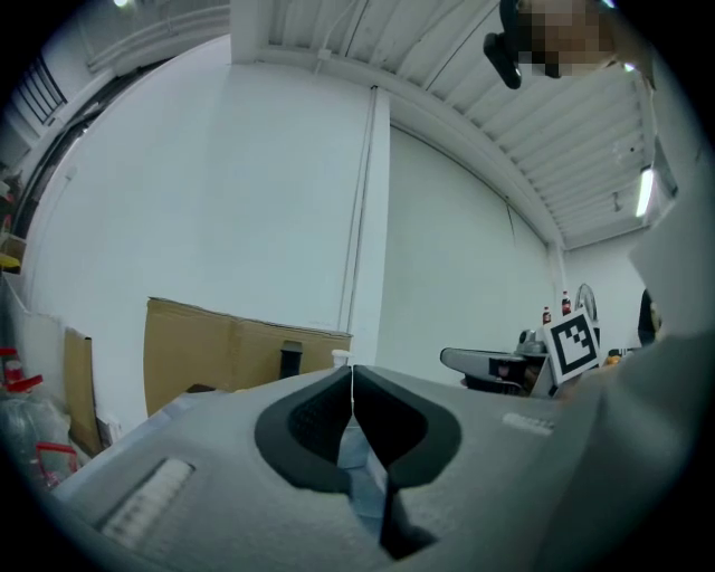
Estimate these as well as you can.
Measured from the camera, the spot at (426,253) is 93.7 centimeters away.
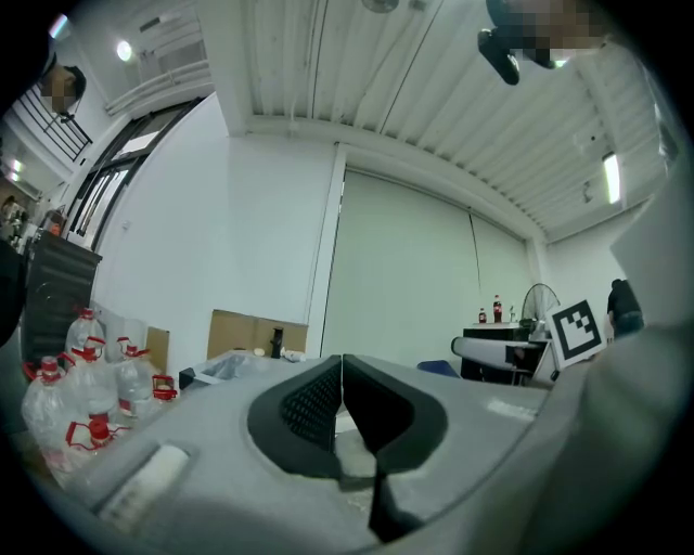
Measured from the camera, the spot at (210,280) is 89.8 centimeters away.
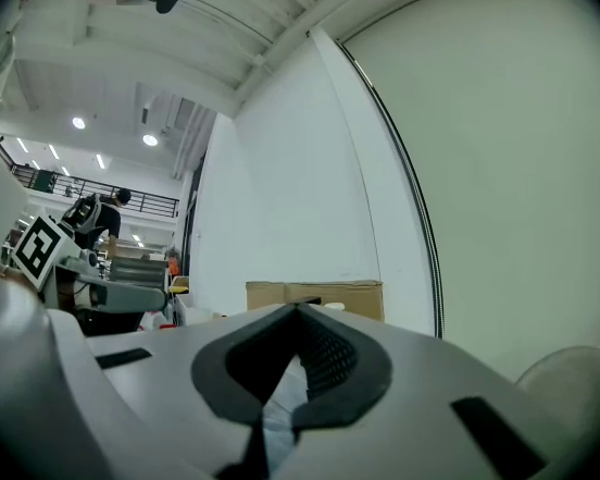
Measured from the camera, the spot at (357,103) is 40.7 centimeters away.
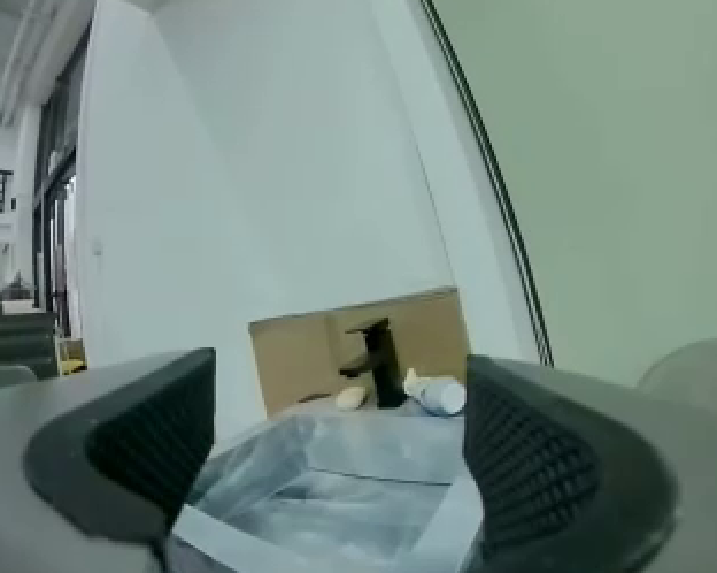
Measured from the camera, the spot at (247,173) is 99.4 centimeters away.
